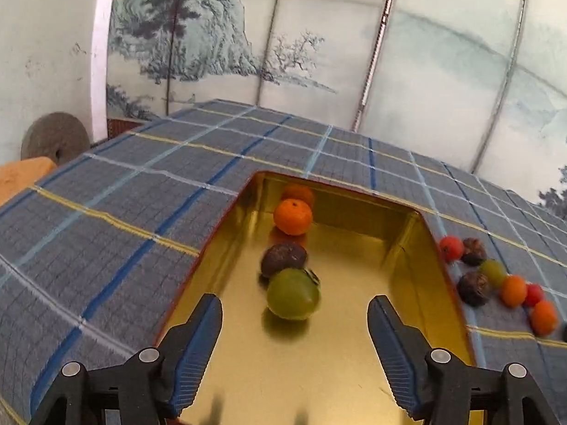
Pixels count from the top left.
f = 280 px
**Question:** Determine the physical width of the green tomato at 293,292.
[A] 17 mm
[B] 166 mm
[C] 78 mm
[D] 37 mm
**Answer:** [D] 37 mm

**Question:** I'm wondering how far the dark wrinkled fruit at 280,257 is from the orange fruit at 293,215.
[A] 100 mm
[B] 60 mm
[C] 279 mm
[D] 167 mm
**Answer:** [B] 60 mm

